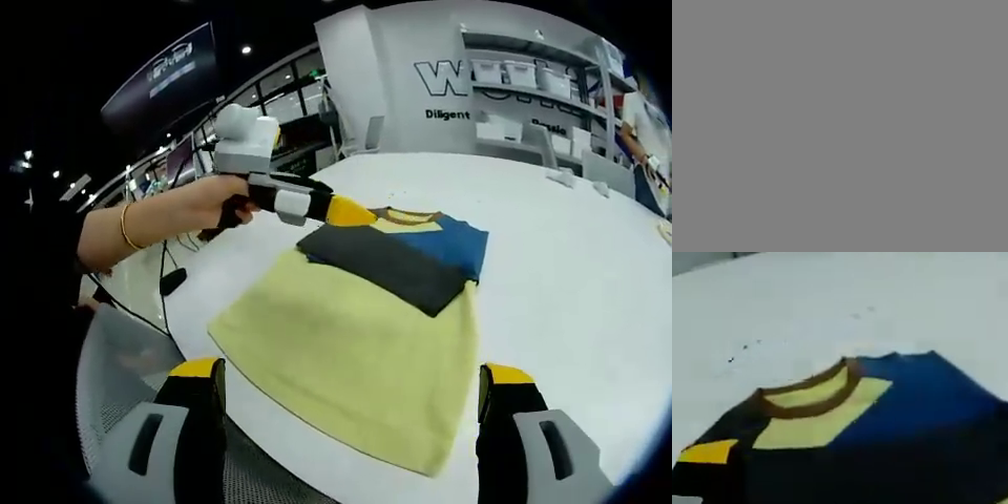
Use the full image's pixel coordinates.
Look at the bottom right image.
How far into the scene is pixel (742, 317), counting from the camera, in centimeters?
The depth is 47.6 centimeters.
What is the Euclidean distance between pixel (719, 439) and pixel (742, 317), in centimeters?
~27.7 centimeters
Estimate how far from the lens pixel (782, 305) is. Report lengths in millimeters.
Depth: 505 millimeters.
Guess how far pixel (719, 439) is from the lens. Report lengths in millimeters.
I'd estimate 266 millimeters.
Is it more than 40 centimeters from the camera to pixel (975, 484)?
No.
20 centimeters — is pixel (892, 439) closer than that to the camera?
No.
